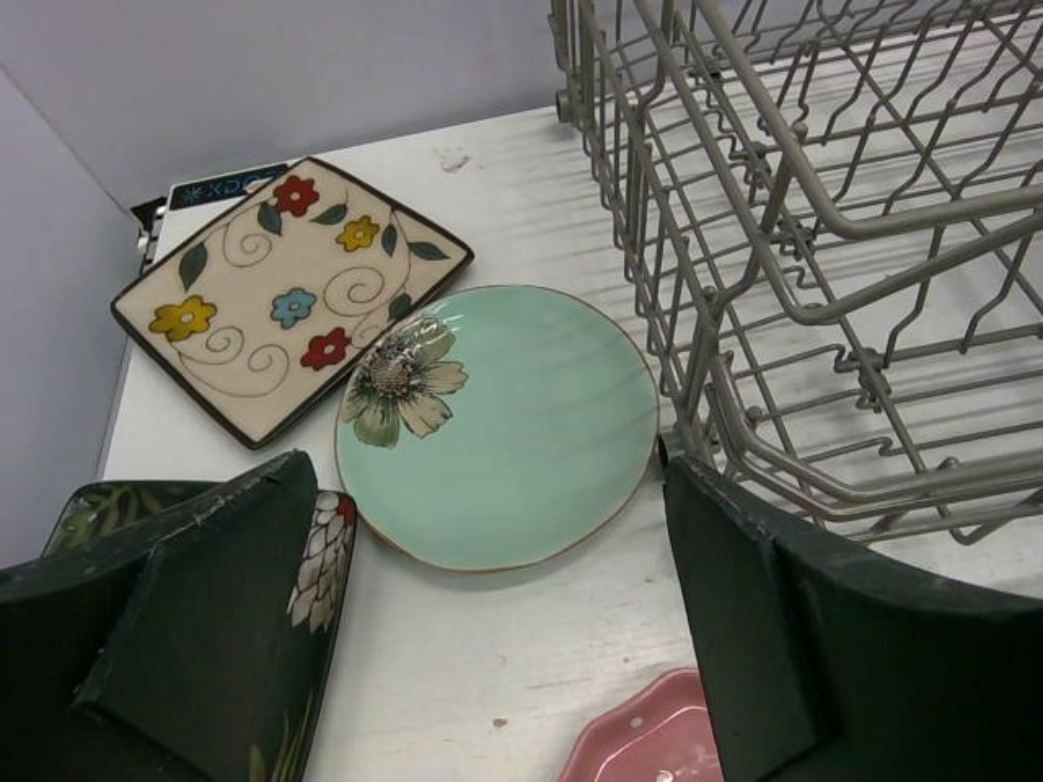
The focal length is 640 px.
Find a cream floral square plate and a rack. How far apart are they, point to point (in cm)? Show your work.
Cream floral square plate: at (258, 313), depth ≈ 48.0 cm
Rack: at (809, 284), depth ≈ 42.0 cm
Offset across the image ≈ 38.7 cm
Depth offset = 48.0 - 42.0 = 6.0 cm
Total distance = sqrt(offset across the image^2 + depth offset^2) = sqrt(38.7^2 + 6.0^2) = 39.2 cm
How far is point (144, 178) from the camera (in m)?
0.585
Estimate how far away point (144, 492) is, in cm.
38.6
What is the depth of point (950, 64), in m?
0.479
